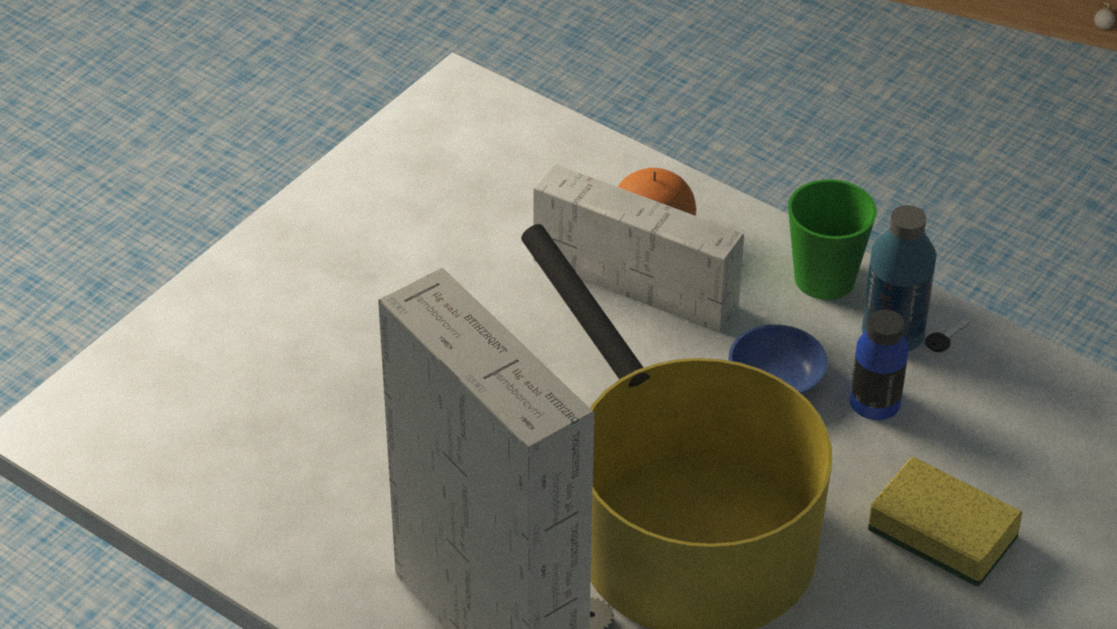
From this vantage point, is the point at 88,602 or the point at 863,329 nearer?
the point at 863,329

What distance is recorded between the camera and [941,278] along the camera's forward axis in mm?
3342

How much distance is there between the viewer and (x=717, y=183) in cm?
239.0

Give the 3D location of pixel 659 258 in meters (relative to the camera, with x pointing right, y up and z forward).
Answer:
(0.088, 0.049, 2.225)

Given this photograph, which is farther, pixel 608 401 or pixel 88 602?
pixel 88 602

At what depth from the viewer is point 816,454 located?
2035 millimetres

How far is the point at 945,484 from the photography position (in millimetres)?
2078

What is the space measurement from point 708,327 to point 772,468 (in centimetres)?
18.6

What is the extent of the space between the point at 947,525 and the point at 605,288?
0.409m

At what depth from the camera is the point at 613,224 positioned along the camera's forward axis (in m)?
2.227

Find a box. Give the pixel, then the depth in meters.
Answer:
[642,247], 2.227 meters

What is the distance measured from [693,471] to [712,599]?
180 mm

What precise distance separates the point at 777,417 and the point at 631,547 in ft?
0.640

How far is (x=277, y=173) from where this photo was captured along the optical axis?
3486mm

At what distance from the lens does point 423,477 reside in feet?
6.266

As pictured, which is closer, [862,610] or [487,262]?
[862,610]

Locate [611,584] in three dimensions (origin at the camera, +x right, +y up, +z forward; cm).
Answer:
(4.2, -21.3, 200.7)

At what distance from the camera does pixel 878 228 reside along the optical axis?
3411mm
